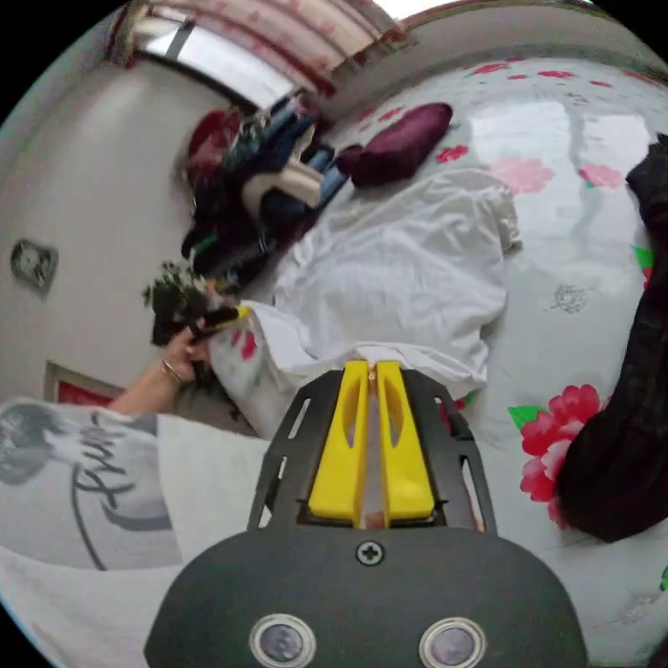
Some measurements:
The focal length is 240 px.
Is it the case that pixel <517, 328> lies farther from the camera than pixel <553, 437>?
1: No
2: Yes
2
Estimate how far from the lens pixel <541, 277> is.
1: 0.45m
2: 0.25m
2
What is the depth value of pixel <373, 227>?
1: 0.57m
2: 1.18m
1
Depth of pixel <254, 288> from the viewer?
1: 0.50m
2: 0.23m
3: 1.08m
3
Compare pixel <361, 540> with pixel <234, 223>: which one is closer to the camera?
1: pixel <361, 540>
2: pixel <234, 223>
1
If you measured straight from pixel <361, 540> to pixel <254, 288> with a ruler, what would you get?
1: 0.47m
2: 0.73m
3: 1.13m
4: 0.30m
3
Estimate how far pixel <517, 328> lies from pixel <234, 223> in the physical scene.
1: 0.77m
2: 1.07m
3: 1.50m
2
